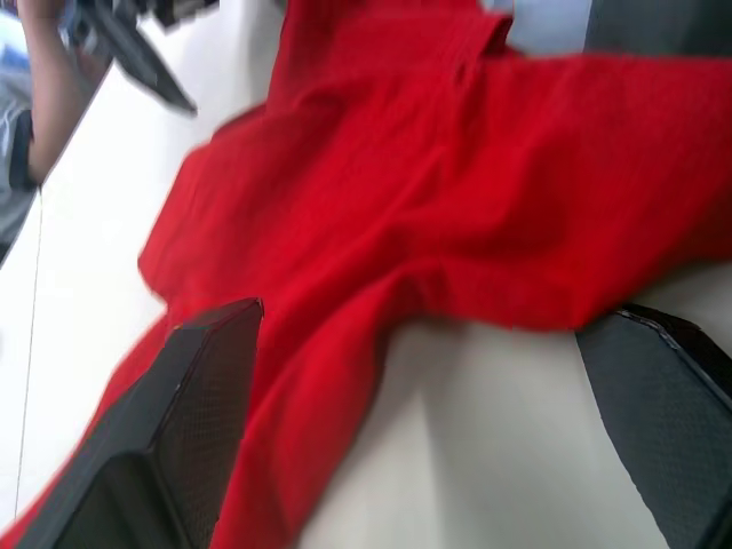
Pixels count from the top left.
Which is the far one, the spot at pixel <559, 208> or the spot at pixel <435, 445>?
The spot at pixel <435, 445>
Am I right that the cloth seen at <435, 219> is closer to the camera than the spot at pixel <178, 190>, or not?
Yes
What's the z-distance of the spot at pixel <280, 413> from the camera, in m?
Around 0.121 m
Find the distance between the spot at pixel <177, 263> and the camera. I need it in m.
Around 0.192 m
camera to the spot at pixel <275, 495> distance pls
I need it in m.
Around 0.122 m
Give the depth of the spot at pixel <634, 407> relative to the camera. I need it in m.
Around 0.077 m
